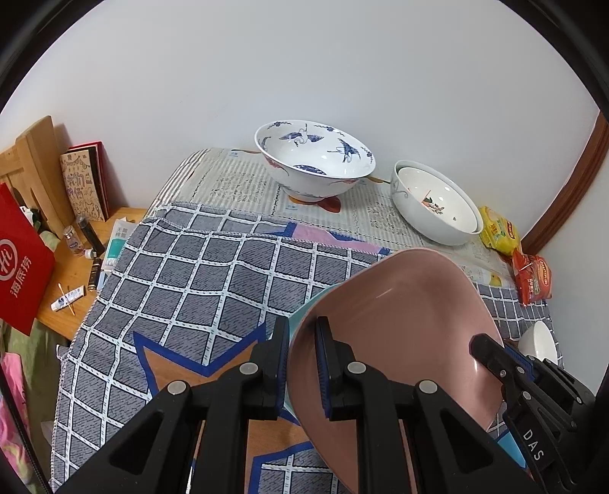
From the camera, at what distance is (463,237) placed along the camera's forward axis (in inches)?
11.89

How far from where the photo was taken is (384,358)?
0.434ft

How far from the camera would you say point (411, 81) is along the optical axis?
28.2cm

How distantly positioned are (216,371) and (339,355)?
13.2cm

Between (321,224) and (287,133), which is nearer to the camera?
(321,224)

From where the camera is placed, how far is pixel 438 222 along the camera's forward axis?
0.967 ft

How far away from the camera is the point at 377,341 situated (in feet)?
0.445

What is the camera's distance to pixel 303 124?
356mm

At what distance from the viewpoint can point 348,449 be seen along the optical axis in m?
0.094

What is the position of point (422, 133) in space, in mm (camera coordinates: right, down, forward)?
(238, -256, 360)

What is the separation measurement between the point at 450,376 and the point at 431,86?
0.450 meters

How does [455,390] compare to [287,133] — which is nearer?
[455,390]

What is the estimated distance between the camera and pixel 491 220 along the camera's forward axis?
0.396 meters

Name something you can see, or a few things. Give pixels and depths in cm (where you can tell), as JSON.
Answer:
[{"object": "teal plate", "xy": [305, 308]}, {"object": "blue-and-white crane bowl", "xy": [314, 162], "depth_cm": 38.5}, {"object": "low wooden side table", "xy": [76, 266]}, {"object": "red bag", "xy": [23, 258]}, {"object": "pink plate", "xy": [400, 323], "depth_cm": 14.3}]

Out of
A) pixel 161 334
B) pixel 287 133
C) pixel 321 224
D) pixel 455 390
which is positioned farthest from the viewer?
pixel 287 133

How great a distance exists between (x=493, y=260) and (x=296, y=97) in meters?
0.524

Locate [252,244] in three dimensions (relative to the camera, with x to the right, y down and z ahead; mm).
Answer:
(-55, -23, 261)

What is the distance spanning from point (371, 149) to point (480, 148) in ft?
0.864
